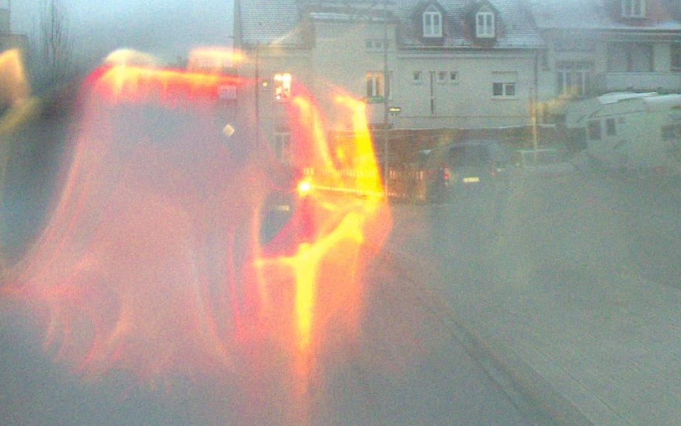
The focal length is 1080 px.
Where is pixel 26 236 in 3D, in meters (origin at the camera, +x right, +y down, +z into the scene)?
(-9.12, 0.62, 31.91)

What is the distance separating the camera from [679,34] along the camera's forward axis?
60.0 m

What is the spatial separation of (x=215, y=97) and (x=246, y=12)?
29.9 ft

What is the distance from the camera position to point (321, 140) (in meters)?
55.1

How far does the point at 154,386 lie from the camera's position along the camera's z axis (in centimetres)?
736

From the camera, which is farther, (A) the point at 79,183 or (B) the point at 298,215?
(A) the point at 79,183

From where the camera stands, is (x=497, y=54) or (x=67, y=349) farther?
(x=497, y=54)

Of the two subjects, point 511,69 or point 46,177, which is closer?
point 46,177

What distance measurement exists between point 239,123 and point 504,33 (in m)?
17.2

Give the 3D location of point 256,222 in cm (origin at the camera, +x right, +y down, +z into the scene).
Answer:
(-181, 20, 2331)

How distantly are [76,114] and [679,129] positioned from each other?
21.1m

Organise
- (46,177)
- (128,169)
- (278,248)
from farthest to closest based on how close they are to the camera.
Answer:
1. (128,169)
2. (46,177)
3. (278,248)

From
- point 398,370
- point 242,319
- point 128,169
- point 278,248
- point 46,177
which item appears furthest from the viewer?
point 128,169

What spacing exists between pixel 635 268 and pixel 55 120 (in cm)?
2928

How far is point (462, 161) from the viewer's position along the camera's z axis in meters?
33.8

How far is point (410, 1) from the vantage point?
58319 mm

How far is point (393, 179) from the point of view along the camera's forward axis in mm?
35742

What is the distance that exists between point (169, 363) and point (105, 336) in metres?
1.42

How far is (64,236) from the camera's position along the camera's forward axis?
1268 inches

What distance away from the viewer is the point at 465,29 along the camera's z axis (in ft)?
189

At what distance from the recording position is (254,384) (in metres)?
7.62

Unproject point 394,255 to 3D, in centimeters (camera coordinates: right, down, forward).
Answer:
(86, 64, 1725)

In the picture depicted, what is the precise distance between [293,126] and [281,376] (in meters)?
48.1
